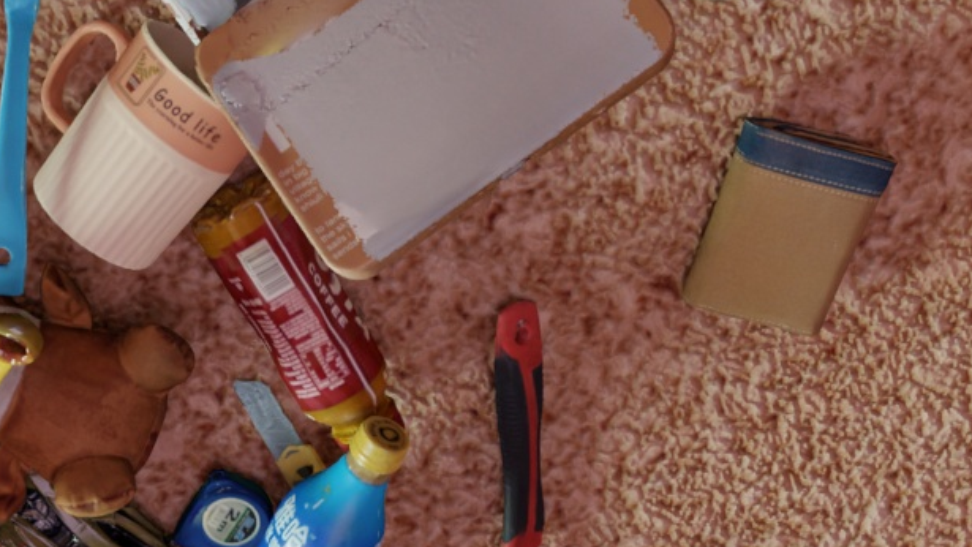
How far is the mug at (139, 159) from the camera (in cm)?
76.7
